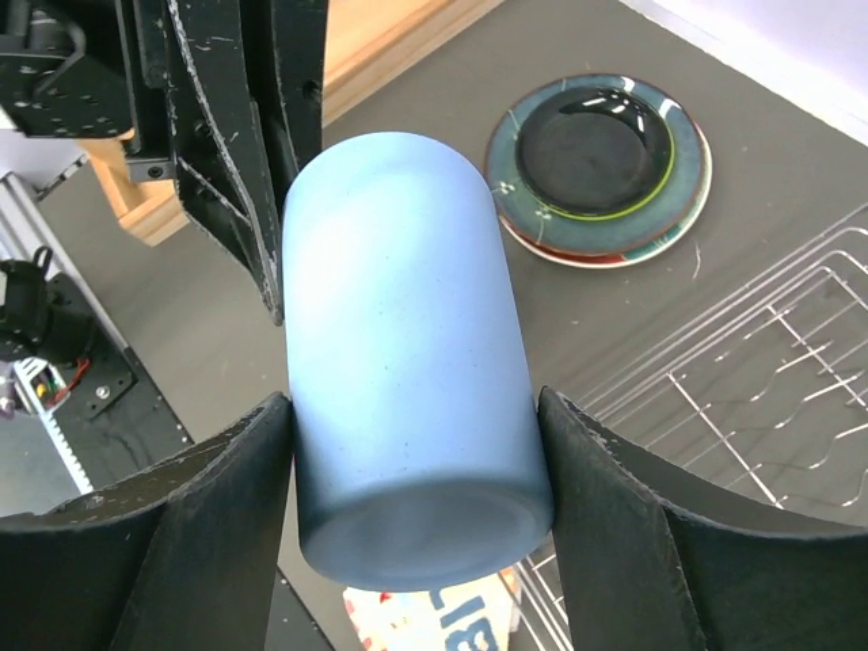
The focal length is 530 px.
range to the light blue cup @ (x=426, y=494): 112 mm
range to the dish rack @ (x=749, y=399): 469 mm
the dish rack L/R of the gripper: right
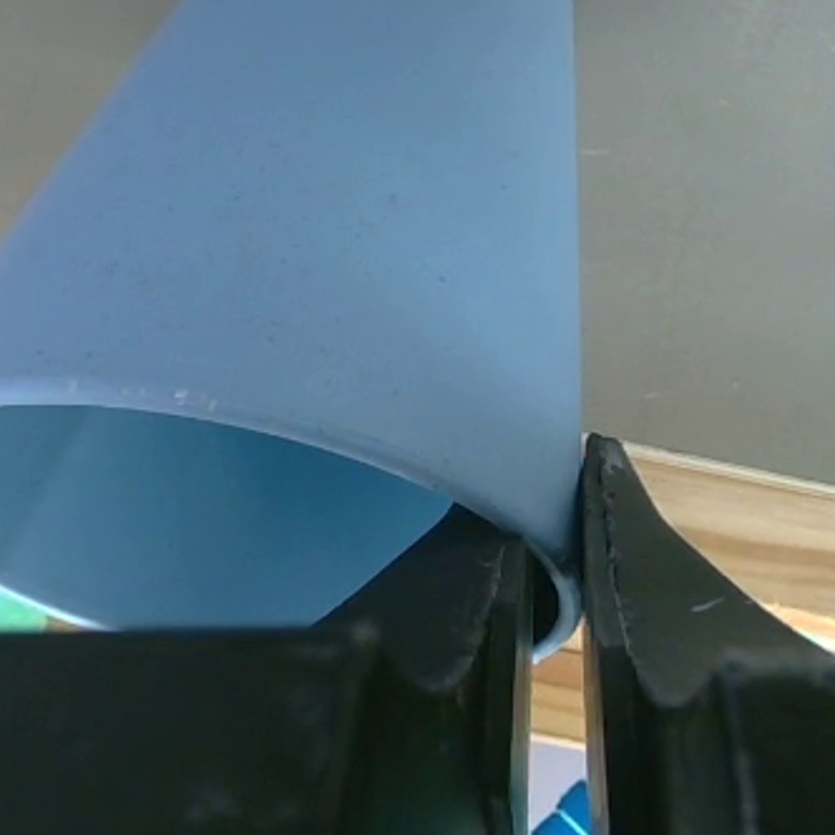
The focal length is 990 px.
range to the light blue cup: 97 mm
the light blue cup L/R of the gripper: left
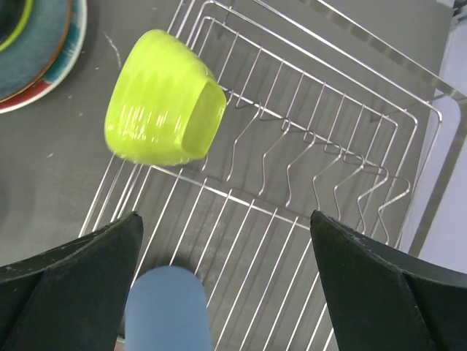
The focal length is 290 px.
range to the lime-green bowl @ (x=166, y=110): 190 mm
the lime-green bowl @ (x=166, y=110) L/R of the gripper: left
